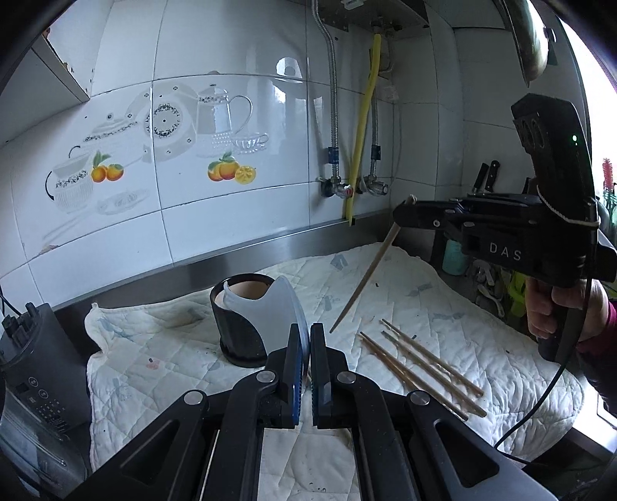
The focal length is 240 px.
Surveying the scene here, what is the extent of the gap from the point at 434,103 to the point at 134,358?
36.86 inches

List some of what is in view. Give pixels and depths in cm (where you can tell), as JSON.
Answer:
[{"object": "knife rack", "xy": [481, 178], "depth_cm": 61.7}, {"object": "white quilted cloth", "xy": [154, 370], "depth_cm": 31.1}, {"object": "white plastic rice paddle", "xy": [276, 312]}, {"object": "black utensil holder", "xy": [241, 320]}]

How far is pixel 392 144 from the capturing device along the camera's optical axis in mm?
654

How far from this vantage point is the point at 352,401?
72mm

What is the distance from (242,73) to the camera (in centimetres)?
34.0

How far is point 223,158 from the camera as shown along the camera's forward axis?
0.402 meters

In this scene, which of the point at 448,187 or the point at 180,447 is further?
the point at 448,187

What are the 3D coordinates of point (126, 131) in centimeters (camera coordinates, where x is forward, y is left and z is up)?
(26.5, 31.5, 23.6)

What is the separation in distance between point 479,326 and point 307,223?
0.471m

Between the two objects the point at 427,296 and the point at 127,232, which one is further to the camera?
the point at 427,296

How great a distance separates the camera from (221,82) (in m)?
0.328

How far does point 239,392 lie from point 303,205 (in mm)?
524

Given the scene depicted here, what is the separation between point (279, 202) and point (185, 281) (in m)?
0.265

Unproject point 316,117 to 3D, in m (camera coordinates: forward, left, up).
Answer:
(0.477, -0.016, 0.352)

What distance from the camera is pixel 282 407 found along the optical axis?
71mm

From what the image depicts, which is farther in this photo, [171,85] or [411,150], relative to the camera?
[411,150]

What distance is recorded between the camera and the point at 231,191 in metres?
0.441

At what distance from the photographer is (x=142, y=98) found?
256 millimetres
